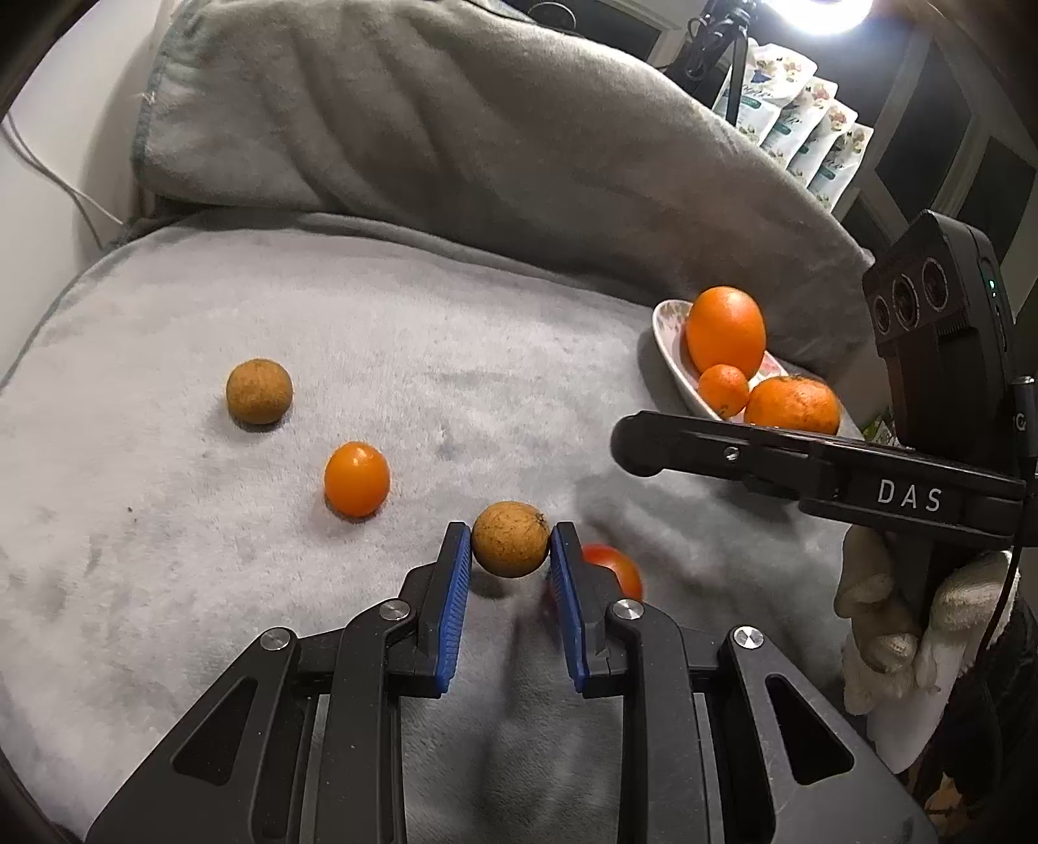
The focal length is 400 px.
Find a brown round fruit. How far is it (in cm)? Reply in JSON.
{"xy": [509, 539], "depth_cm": 11.5}
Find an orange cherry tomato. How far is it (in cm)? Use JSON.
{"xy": [357, 479], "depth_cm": 12.4}
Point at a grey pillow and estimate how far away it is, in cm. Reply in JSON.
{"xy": [486, 129], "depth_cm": 21.0}
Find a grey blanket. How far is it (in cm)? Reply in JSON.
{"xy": [259, 584], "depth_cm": 10.4}
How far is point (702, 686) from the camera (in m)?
0.065
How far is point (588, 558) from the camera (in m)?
0.133
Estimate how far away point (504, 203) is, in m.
0.257
